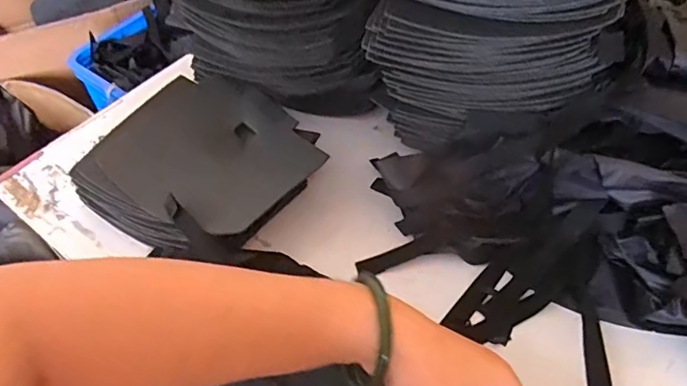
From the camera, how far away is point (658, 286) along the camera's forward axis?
19.21 inches

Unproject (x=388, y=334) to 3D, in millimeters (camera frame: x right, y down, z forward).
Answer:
(26, 81, 294)

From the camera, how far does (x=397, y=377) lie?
29.8 cm

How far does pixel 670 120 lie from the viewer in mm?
505

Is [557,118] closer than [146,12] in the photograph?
Yes

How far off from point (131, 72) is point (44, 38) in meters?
0.28

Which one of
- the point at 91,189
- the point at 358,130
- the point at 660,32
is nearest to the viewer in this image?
the point at 660,32

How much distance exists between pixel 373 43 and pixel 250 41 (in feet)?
0.56

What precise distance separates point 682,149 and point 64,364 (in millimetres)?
556

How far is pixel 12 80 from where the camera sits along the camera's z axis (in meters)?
1.17

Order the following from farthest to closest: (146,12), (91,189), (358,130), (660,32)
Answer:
1. (146,12)
2. (358,130)
3. (91,189)
4. (660,32)

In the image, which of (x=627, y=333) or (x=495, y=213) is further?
(x=495, y=213)

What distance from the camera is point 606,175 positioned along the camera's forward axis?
1.479ft

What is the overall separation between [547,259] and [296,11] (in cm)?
38.3

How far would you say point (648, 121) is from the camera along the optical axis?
51.3cm

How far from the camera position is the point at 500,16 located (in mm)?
491

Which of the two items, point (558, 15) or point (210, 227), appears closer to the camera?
point (558, 15)

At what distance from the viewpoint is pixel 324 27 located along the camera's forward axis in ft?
1.94

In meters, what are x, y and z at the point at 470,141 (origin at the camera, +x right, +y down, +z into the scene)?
(0.139, -0.056, 0.564)

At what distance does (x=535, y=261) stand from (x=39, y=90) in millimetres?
1179

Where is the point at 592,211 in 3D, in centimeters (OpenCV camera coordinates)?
(24.5, 1.8, 50.6)

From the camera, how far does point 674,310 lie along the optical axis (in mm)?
473

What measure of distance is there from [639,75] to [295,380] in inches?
17.70
